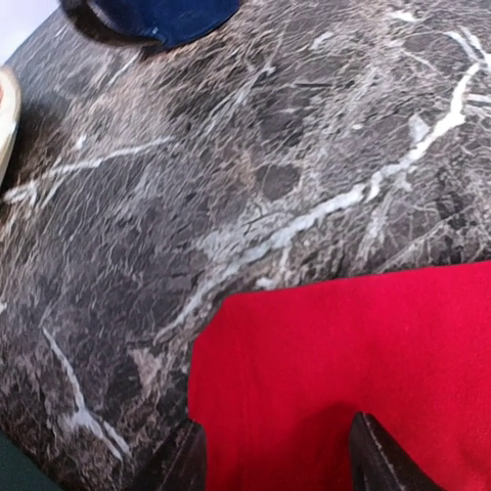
Question: If the mug were pushed directly toward the centre of the photo, which way would it move in the image, right or left?
A) left
B) right
Answer: B

Question: Do you disagree or agree: the gripper isn't to the left of the mug in the wrist camera image.
A) disagree
B) agree
Answer: B

Question: With pixel x increasing to the right, is the image centre's x minus the red fabric at pixel column 477, row 360's x-coordinate negative or positive?
A) positive
B) negative
Answer: B

